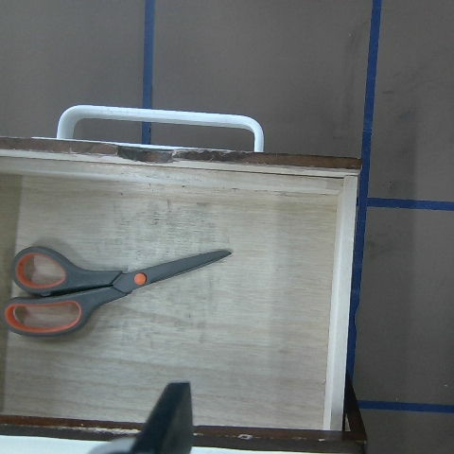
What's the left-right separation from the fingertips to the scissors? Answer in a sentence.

It comes to 19.5 centimeters to the left.

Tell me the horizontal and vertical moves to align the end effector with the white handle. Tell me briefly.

Approximately 18.3 centimeters to the left and 13.0 centimeters up.

